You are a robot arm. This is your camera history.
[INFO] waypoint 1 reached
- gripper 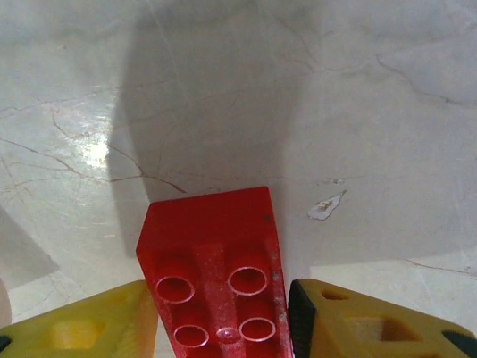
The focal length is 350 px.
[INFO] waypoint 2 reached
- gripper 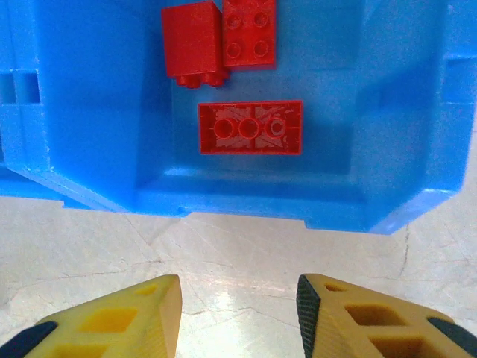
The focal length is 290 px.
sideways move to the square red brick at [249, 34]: 0.6 centimeters to the right
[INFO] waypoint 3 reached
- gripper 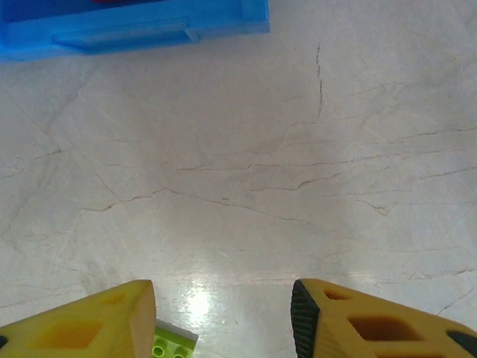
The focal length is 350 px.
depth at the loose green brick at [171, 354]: 25.4 centimeters
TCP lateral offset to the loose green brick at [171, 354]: 3.6 centimeters to the left
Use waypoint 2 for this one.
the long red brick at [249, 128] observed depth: 18.2 centimeters
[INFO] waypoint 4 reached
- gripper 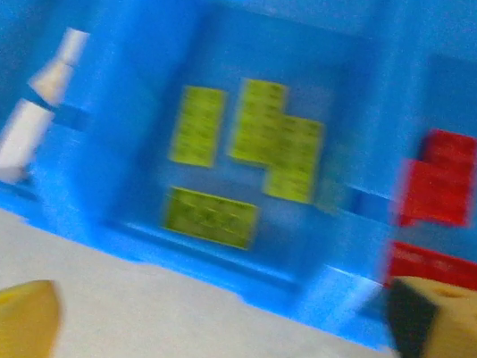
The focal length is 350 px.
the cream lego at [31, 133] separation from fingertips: 24.2 centimeters
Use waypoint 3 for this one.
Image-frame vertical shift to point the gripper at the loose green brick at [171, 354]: Down
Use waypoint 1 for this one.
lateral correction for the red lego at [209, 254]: 0.3 centimeters to the left
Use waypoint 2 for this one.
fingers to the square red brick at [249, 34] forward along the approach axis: 12.6 centimeters
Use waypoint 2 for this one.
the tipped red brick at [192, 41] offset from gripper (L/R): 2.7 centimeters to the left
